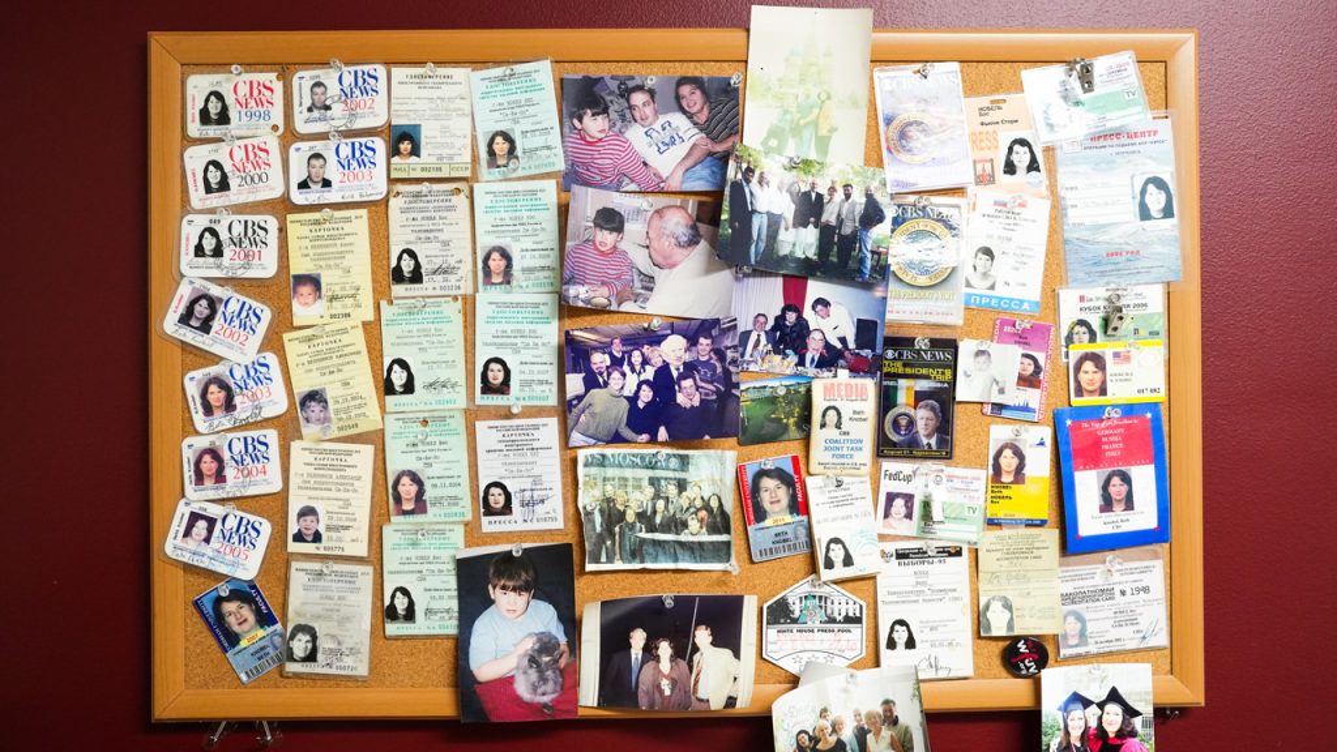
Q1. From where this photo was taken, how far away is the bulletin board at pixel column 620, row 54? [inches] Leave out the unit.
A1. 44.3

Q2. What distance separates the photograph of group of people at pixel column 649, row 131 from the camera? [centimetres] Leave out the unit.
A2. 112.2

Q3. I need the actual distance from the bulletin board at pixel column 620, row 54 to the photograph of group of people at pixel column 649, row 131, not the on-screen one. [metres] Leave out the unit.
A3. 0.072

